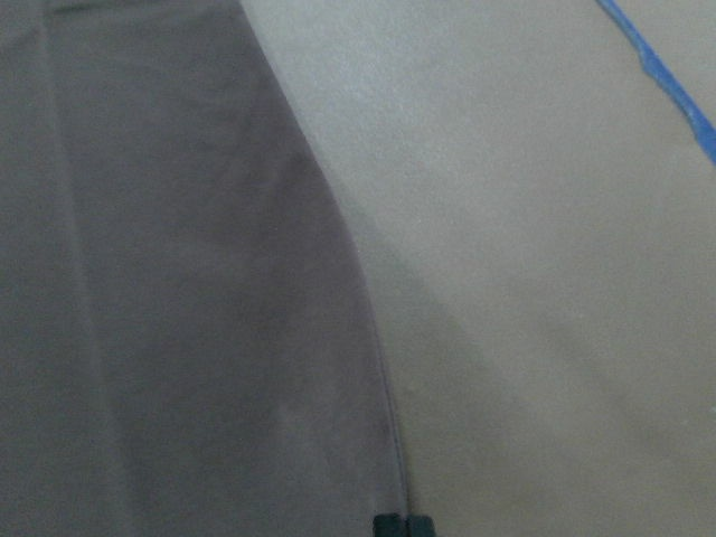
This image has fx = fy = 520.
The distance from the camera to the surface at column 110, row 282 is 10 inches.
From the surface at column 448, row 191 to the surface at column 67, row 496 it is 9 inches.
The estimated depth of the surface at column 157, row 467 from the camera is 9 inches.
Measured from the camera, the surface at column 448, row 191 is 9 inches away.
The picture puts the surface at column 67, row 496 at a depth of 9 inches.
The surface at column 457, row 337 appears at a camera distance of 9 inches.
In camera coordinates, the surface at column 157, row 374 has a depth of 9 inches.
